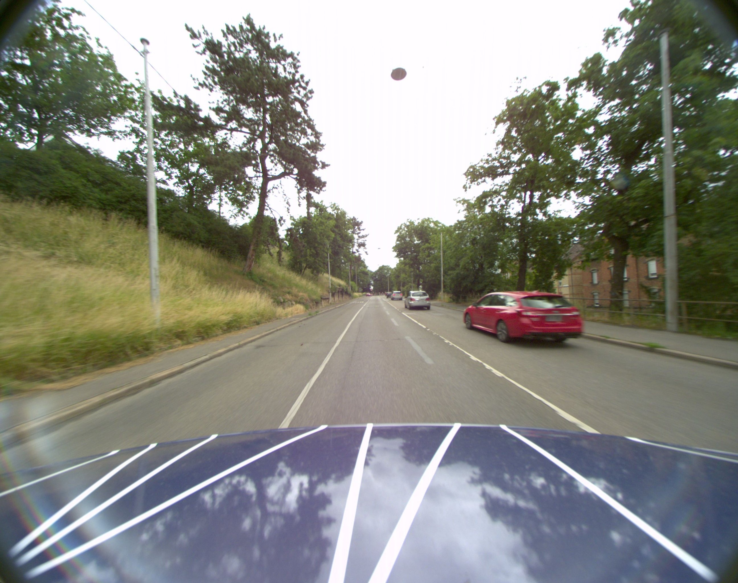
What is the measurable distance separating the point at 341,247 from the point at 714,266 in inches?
1458

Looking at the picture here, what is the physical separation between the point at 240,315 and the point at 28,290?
560cm

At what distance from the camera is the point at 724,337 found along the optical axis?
6.76 meters

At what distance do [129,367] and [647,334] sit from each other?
14.4 m

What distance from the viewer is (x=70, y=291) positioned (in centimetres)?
759

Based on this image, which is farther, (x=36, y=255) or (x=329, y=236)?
(x=329, y=236)

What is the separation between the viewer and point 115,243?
45.5ft

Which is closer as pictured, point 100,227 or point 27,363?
point 27,363

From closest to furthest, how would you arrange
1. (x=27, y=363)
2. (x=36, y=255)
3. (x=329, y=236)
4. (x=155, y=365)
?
(x=27, y=363) → (x=155, y=365) → (x=36, y=255) → (x=329, y=236)

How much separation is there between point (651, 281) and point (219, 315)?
42291mm

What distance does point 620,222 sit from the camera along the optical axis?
10225mm

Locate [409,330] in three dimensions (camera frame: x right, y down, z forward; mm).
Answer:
(1625, 1520, 10940)

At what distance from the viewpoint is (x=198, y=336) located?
865cm

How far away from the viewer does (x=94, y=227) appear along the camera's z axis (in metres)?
14.9

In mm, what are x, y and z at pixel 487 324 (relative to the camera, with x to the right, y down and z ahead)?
(3742, 969, 8314)

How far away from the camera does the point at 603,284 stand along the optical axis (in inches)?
1413

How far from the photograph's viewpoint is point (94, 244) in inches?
494

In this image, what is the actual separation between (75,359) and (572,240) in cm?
2356

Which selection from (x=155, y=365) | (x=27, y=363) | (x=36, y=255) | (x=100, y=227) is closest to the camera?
(x=27, y=363)

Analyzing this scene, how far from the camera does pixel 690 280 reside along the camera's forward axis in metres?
7.62

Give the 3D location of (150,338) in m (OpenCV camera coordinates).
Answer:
(-5.67, 1.12, 6.69)

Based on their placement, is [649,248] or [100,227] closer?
[649,248]

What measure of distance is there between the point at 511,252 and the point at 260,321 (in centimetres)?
1527
